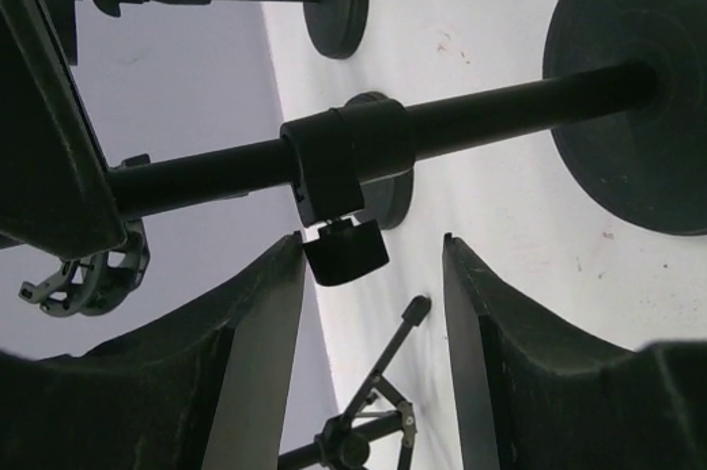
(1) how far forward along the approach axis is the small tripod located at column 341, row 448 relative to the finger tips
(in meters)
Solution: 0.013 m
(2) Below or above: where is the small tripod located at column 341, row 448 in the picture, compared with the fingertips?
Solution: below
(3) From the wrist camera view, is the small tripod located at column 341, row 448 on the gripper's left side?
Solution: yes
